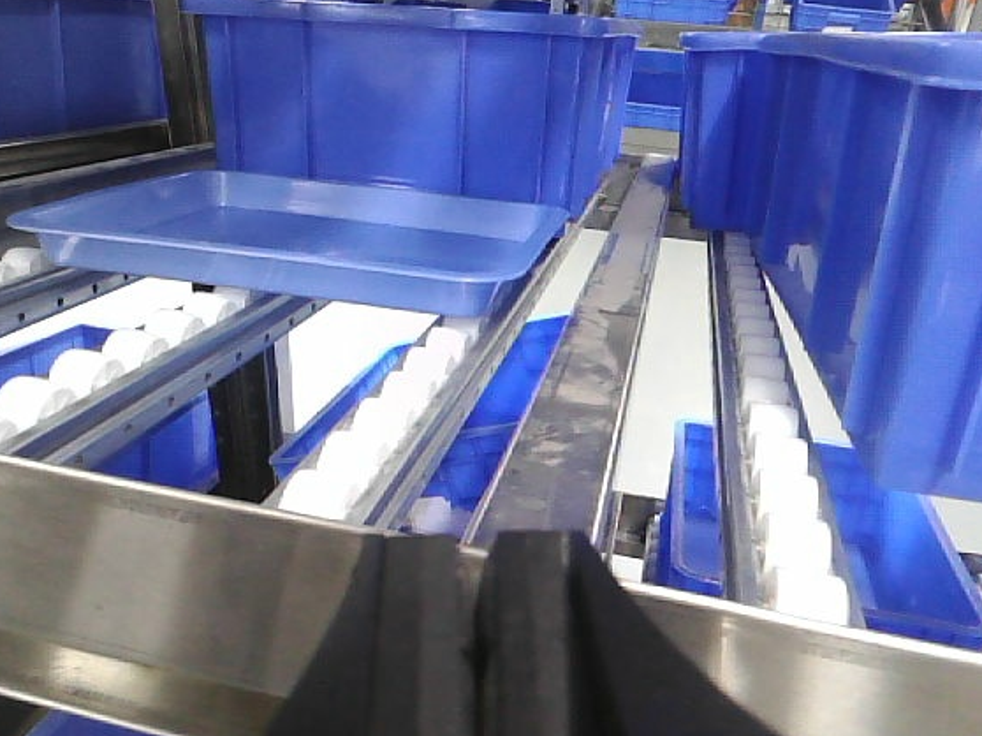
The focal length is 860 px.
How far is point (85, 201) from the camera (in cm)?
59.7
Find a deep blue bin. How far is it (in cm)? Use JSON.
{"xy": [417, 92], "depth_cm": 70.6}
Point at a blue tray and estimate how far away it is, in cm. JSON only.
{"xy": [287, 233], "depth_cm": 67.5}
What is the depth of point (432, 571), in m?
0.099
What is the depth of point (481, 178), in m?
0.721
